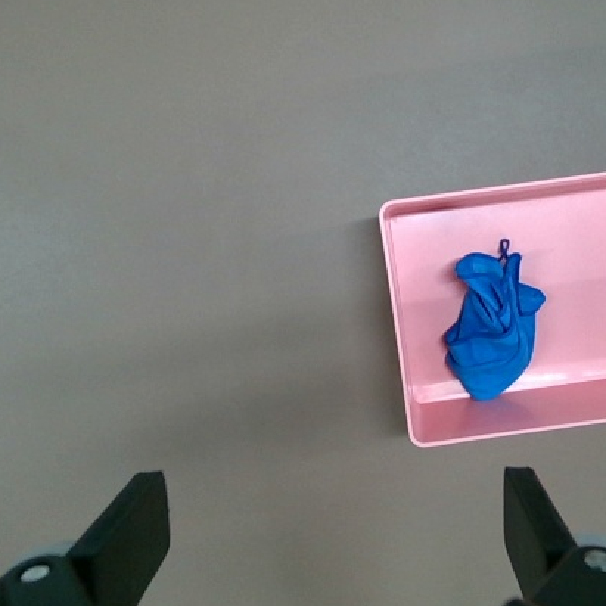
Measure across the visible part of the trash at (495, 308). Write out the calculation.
Real span ≈ 18.2 cm
Opposite edges: (482, 400), (506, 240)
Span in the image = √((506 - 482)² + (400 - 240)²) = 162 px
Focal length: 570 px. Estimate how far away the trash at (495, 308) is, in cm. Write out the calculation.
Distance = focal length × real span / span in the image = 570 × 18.2 / 162 = 64.0 cm
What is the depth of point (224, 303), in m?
0.65
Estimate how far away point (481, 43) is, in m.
0.61
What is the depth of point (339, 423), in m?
0.66
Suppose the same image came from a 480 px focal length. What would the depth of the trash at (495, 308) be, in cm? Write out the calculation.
Distance = focal length × real span / span in the image = 480 × 18.2 / 162 = 53.9 cm
